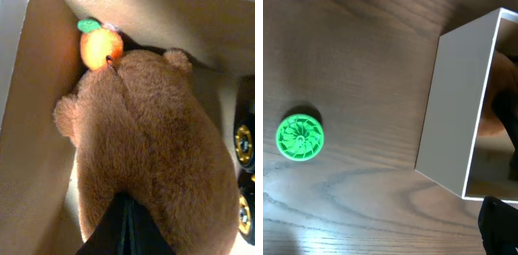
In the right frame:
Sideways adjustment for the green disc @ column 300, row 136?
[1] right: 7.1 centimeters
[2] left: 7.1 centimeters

2

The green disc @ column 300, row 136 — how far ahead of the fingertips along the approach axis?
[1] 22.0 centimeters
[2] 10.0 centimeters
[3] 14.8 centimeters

3

